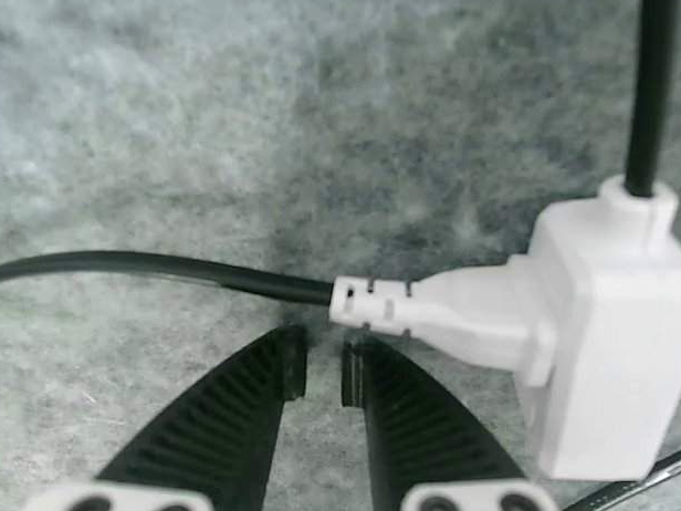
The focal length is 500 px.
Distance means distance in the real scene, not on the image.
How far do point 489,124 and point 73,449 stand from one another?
0.147m

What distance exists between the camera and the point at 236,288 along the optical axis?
0.104m

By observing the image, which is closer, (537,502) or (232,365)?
(537,502)

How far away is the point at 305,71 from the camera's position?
0.274ft

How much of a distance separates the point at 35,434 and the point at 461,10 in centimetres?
15.6

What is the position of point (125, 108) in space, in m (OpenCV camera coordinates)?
(-0.038, -0.026, 0.089)

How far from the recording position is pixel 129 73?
0.281ft

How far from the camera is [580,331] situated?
3.08 inches

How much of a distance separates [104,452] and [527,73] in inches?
5.92

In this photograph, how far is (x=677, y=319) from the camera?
0.075 meters

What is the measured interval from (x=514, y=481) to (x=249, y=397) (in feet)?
0.163

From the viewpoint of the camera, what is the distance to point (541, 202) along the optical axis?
0.094 meters

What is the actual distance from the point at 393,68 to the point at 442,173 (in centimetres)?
2.1

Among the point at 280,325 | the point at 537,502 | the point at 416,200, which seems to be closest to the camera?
the point at 537,502

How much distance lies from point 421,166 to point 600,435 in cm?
5.8

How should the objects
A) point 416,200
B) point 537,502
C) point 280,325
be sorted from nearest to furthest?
point 537,502 → point 416,200 → point 280,325

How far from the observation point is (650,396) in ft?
0.272

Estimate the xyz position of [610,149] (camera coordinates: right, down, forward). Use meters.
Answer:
(0.048, -0.019, 0.087)

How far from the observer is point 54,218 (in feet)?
0.341

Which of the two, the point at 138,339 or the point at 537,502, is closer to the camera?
the point at 537,502

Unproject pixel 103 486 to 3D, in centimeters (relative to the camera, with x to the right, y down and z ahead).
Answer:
(-3.5, 3.4, 7.5)

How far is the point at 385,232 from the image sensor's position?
10.0 cm
